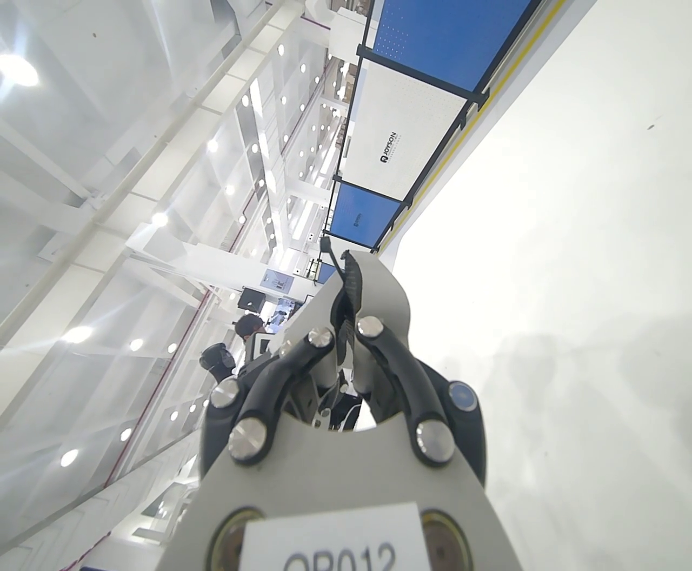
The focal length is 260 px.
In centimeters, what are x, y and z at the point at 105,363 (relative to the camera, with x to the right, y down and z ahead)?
(-552.0, 204.9, 534.0)

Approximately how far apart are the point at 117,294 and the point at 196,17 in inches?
260.74

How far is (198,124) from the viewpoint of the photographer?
568.5 centimetres

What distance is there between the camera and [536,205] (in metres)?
0.25

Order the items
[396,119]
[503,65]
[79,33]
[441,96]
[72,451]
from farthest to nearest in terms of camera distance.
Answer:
1. [72,451]
2. [79,33]
3. [396,119]
4. [441,96]
5. [503,65]

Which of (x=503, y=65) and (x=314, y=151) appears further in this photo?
(x=314, y=151)

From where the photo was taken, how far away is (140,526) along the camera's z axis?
568.4 cm

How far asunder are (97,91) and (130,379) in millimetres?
6364

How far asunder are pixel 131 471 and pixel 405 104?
10225mm

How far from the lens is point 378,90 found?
2157mm

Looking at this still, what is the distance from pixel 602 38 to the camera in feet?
0.77

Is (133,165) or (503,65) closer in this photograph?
(503,65)

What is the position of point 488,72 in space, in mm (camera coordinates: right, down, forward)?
(1061, -1545, 1878)

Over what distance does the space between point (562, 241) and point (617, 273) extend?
5.5 cm

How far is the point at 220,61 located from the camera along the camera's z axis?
6.50 metres

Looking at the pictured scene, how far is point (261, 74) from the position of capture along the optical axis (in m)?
6.56

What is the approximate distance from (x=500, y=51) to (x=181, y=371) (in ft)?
29.55

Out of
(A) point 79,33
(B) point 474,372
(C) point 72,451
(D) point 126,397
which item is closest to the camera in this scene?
(B) point 474,372

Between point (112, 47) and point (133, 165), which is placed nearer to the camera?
point (112, 47)

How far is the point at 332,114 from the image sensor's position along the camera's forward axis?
8.33 metres

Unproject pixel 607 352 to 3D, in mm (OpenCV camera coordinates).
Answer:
(164, 51, 155)

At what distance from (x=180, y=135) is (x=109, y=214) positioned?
91.16 inches

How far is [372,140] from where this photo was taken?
256.9 cm
